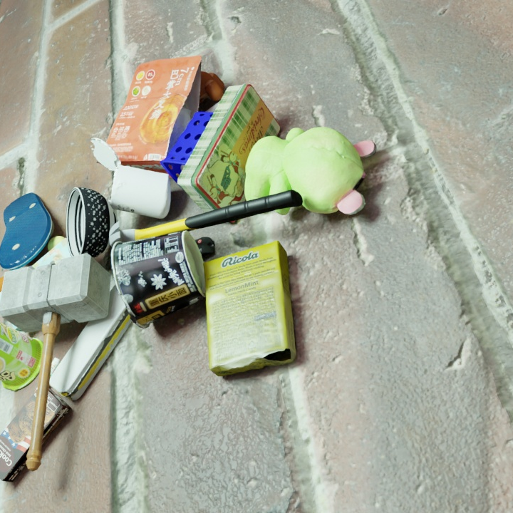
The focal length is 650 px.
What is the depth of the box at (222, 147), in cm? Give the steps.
Endpoints: (259, 96), (201, 208)
Actual span ~ 20.3 cm
Apparent span = sqrt((259 - 201)**2 + (208 - 96)**2) = 126 px
Distance from the camera = focal length * actual span / apparent span = 650 * 20.3 / 126 = 104.7 cm
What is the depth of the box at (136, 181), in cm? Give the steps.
Endpoints: (92, 153), (170, 195)
Actual span ~ 15.2 cm
Apparent span = sqrt((170 - 92)**2 + (195 - 153)**2) = 89 px
Distance from the camera = focal length * actual span / apparent span = 650 * 15.2 / 89 = 111.0 cm
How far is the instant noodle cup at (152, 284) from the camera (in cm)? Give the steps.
Endpoints: (117, 290), (203, 261)
Actual span ~ 13.6 cm
Apparent span = sqrt((203 - 117)**2 + (290 - 261)**2) = 91 px
Distance from the camera = focal length * actual span / apparent span = 650 * 13.6 / 91 = 97.1 cm
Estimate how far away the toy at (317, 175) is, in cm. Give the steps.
Endpoints: (245, 170), (364, 170)
Actual span ~ 17.5 cm
Apparent span = 364 - 245 = 119 px
Distance from the camera = focal length * actual span / apparent span = 650 * 17.5 / 119 = 95.6 cm
